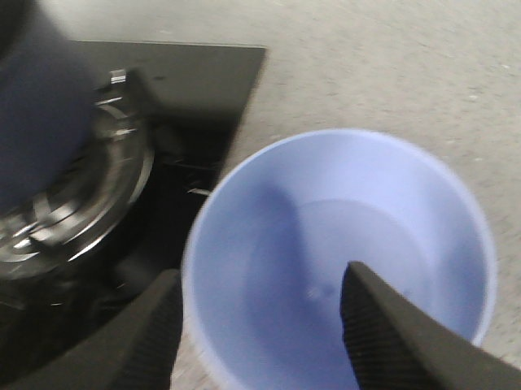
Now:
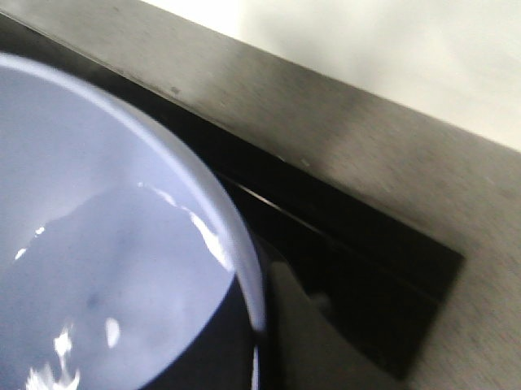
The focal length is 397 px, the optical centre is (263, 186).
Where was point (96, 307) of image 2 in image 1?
out of view
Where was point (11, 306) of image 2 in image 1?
out of view
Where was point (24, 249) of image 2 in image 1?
out of view
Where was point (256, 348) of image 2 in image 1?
on the gripper
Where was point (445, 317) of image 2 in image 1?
[267, 99]
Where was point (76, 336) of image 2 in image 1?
out of view
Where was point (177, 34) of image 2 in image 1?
out of view
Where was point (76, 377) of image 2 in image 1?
out of view
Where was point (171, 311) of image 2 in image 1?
out of view
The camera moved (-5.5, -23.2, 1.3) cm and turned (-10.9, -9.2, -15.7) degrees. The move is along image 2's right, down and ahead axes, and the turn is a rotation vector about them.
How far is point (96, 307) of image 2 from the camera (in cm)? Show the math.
Same point in image 1: out of view, so can't triangulate
Estimated depth ≈ 15.3 cm
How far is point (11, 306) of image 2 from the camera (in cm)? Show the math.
Same point in image 1: out of view, so can't triangulate
Estimated depth ≈ 15.3 cm
